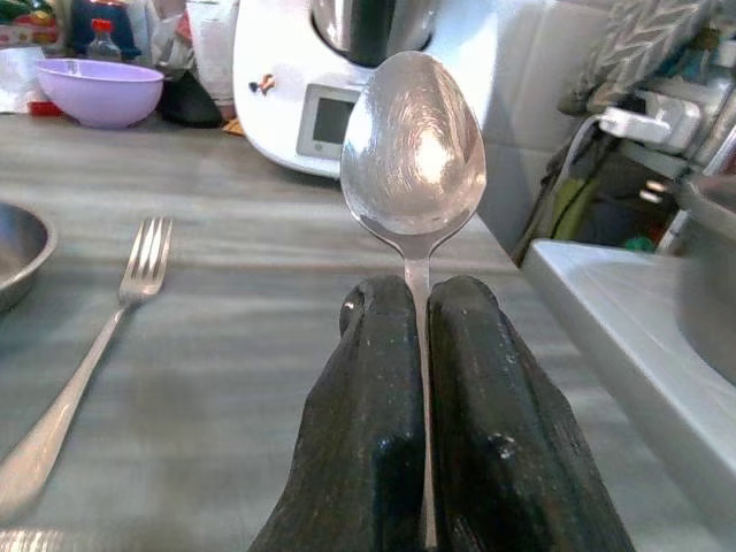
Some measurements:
Q: How far into the scene is the spoon seen at <412, 146>, counting from the camera, in millimeters? Answer in a sentence.
A: In camera coordinates, the spoon seen at <412, 146> has a depth of 127 mm.
Q: I need to know: is the spot at <22, 138> over 700 mm from the camera?
A: No.
Q: Estimate, in the real 3D scene, the distance from the spot at <250, 369> to the spoon seen at <412, 146>. Report lengths in millimeters. Answer in a sentence.
A: The distance of the spot at <250, 369> from the spoon seen at <412, 146> is about 154 mm.
Q: So how far away from us is the spot at <383, 327> in this picture, in millimeters? Answer in a sentence.
A: In camera coordinates, the spot at <383, 327> has a depth of 73 mm.
